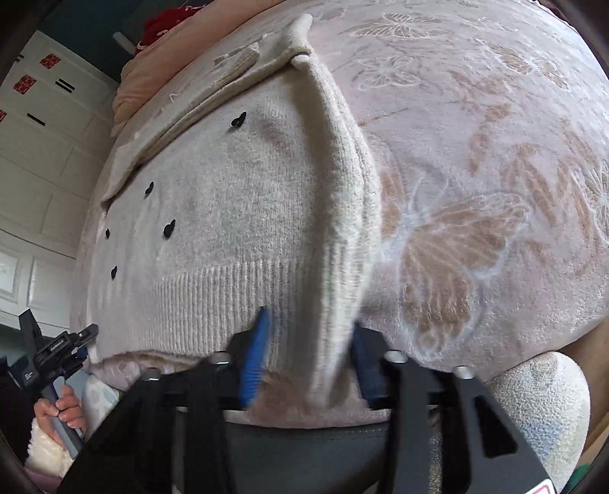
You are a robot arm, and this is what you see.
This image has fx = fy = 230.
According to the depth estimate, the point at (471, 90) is 11 cm from the camera.
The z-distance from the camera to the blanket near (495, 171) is 10 cm.
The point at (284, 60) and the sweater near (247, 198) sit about 18 cm from each other.
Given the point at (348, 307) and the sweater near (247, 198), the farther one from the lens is the sweater near (247, 198).
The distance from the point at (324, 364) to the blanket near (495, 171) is 14 cm.
